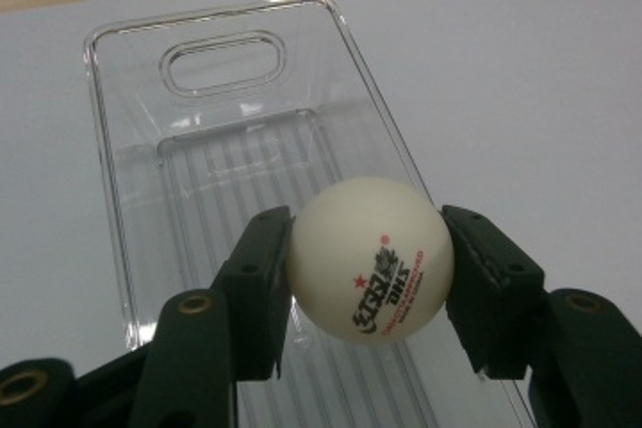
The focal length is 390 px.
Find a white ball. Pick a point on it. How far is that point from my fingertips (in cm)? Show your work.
Where the fingertips would meet: pixel (361, 239), depth ≈ 11.4 cm
White ball: pixel (371, 248), depth ≈ 7.2 cm
Ahead = object depth − fingertip depth = 7.2 − 11.4 = -4.2 cm
Right of the fingertips ≈ -0.2 cm
Down from the fingertips ≈ -0.1 cm
Distance = √(ahead² + right² + down²) = √((-4.2)² + (-0.2)² + (-0.1)²) = 4.2 cm
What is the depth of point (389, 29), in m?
0.26
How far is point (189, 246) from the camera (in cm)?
19.4
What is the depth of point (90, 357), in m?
0.17
